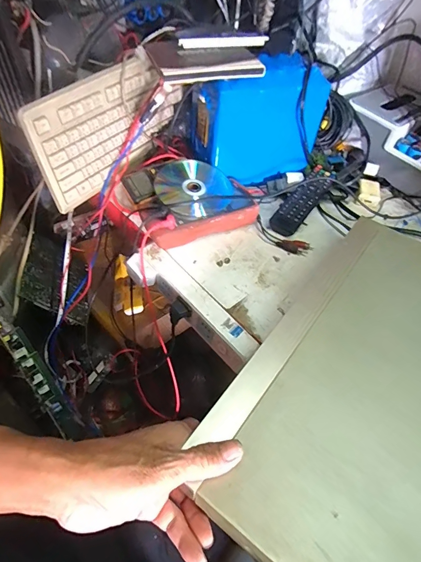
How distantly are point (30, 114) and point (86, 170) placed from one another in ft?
0.355

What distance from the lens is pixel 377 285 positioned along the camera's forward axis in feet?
1.416

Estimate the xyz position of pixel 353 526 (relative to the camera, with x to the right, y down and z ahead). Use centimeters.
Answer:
(10.8, 18.7, 27.4)

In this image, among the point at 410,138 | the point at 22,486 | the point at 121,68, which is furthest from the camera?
the point at 410,138

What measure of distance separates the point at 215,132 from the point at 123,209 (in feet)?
0.593

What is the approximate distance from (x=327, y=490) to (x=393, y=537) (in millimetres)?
53

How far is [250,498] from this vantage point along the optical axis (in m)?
0.288

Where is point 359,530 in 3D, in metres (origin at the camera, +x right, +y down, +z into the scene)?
(0.113, 0.189, 0.272)

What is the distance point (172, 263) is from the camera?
502 millimetres

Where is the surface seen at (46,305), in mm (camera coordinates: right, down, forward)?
(-307, 45, 673)

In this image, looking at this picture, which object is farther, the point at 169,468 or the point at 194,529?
the point at 194,529

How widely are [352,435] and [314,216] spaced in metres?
0.359

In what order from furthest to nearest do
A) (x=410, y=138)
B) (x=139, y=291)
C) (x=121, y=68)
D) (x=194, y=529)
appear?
(x=139, y=291) → (x=410, y=138) → (x=121, y=68) → (x=194, y=529)

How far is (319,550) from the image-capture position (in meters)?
0.263

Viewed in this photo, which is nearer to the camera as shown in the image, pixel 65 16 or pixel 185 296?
pixel 185 296

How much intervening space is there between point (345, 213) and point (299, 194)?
0.089 m

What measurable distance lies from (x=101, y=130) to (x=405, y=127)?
1.638 feet

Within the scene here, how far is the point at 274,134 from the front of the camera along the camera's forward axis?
561 mm

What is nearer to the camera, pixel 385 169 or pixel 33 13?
pixel 33 13

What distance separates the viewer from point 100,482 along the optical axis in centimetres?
25.3

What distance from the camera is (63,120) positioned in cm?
47.8

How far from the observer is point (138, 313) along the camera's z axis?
30.24 inches

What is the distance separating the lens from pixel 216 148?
54.8 cm
